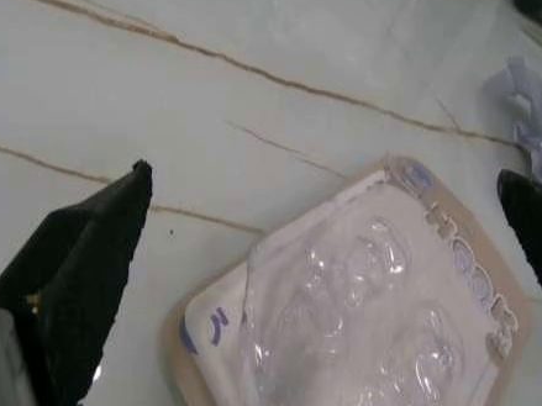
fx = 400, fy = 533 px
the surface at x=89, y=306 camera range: 8.3 cm.
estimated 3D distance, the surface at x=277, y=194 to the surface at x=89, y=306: 13.8 cm.
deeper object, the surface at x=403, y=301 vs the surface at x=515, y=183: The surface at x=403, y=301.
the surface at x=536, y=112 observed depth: 31.1 cm.
